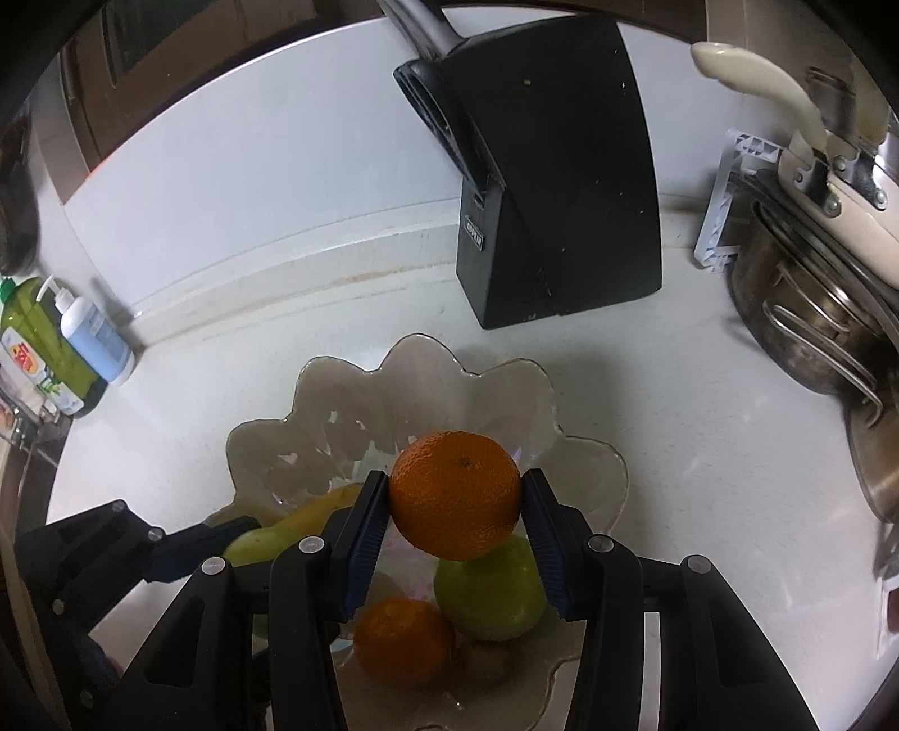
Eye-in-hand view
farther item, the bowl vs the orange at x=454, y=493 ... the bowl
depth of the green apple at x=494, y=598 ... 11 cm
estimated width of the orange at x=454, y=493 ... 4 cm
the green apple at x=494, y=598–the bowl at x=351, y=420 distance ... 12 cm
